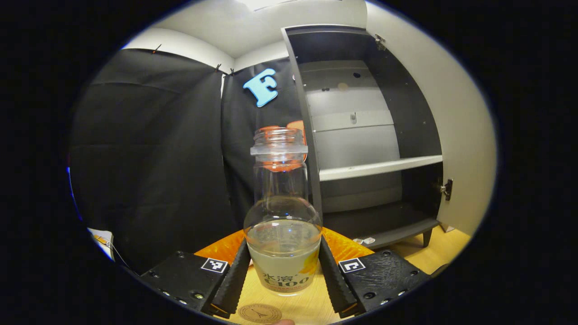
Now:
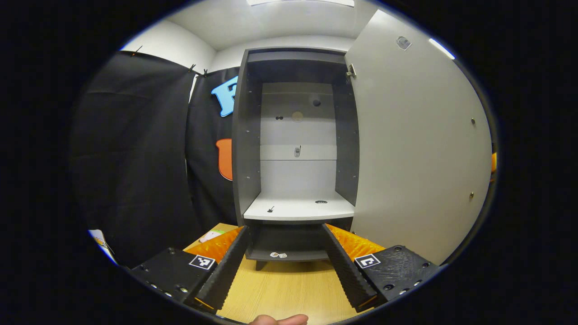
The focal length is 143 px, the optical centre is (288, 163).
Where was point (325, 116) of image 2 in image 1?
[369, 85]
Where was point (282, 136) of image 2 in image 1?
[333, 106]
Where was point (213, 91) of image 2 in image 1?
[245, 85]
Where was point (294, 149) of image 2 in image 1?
[349, 116]
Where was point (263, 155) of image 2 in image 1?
[317, 127]
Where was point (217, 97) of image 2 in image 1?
[251, 90]
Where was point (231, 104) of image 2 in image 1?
[267, 94]
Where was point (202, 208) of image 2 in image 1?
[241, 208]
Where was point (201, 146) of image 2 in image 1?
[239, 139]
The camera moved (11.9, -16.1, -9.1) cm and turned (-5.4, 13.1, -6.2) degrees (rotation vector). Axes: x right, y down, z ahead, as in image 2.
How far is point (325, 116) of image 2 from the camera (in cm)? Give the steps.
Same point in image 1: (369, 85)
Lens distortion: too large to triangulate
Depth by eye ≈ 59.2 cm
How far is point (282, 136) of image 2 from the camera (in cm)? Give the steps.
Same point in image 1: (333, 106)
Lens distortion: too large to triangulate
Depth by eye ≈ 60.1 cm
